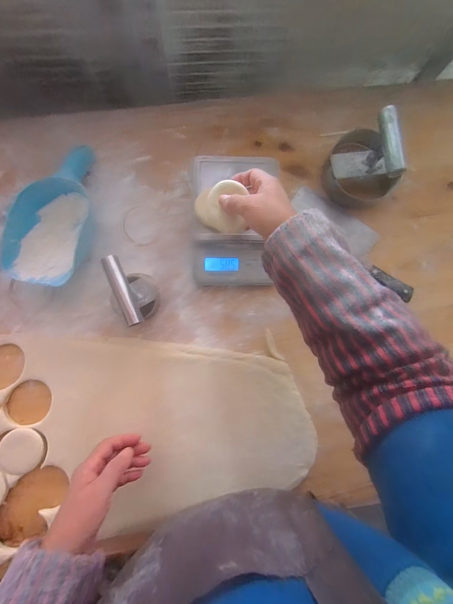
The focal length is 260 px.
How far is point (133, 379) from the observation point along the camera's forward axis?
44.1 cm

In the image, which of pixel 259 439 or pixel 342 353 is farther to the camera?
pixel 259 439

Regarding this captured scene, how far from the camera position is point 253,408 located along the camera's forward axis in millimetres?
440

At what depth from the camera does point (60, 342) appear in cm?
44.3

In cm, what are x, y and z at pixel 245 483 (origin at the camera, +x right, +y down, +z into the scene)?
(3.1, 29.8, 42.2)

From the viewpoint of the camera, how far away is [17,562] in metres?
0.256

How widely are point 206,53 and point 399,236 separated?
0.530 metres

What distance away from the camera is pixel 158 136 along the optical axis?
19.54 inches

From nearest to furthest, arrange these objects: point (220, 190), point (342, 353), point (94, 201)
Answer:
point (342, 353) < point (220, 190) < point (94, 201)

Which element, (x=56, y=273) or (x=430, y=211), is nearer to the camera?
(x=56, y=273)

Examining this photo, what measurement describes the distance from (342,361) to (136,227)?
0.410 meters

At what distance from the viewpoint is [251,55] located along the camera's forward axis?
0.537 metres

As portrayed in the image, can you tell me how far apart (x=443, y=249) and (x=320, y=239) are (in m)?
0.393

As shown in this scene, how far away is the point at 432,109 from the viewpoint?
0.520m

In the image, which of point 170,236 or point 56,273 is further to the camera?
point 170,236

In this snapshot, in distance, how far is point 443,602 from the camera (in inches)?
5.03

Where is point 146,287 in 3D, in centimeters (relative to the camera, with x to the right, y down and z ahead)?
(-13.5, -2.4, 43.4)

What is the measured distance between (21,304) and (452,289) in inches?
31.30

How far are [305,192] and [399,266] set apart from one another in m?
0.236

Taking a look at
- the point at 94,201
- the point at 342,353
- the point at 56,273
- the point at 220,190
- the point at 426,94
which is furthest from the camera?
the point at 426,94

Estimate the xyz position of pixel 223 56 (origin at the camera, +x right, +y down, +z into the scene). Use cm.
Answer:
(-0.7, -50.2, 52.4)

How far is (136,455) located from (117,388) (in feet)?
0.369

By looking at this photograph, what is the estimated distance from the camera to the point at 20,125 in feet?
1.597
